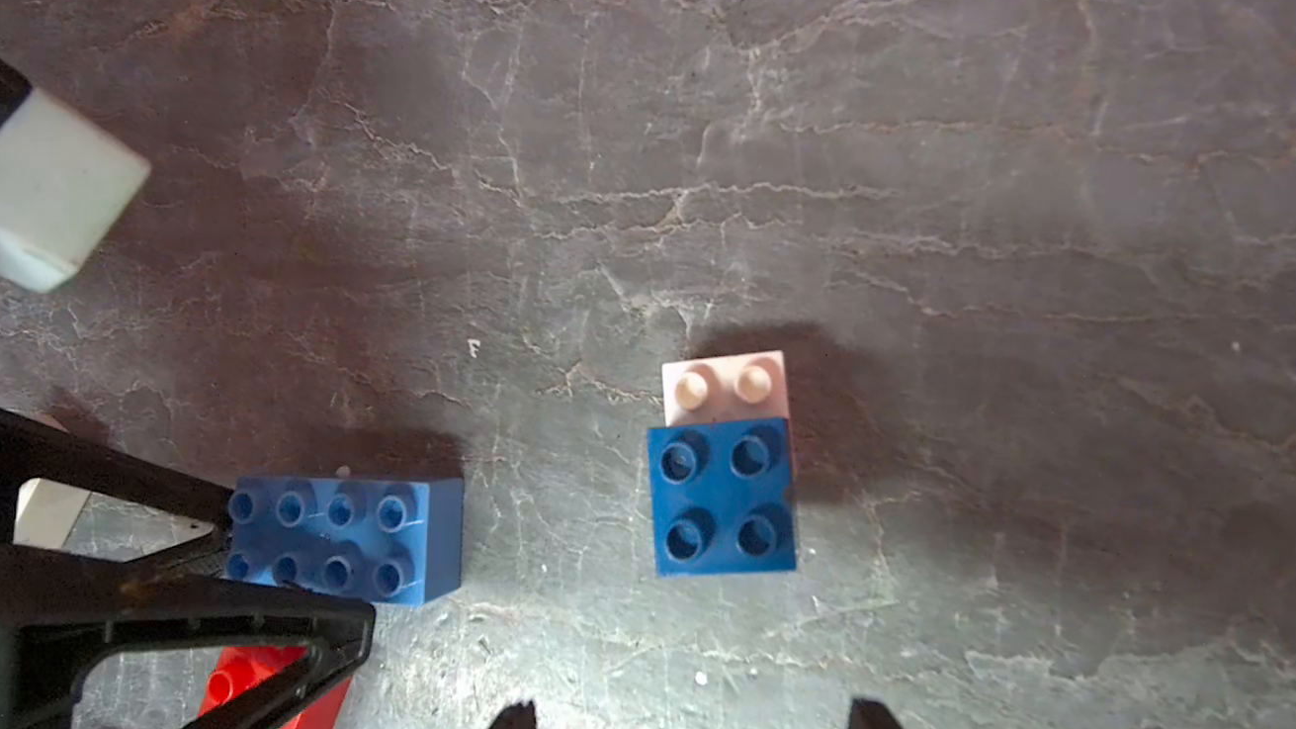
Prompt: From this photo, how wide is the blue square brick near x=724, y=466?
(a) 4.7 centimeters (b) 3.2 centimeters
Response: (b) 3.2 centimeters

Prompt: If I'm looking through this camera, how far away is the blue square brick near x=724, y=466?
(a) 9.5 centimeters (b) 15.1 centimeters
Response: (b) 15.1 centimeters

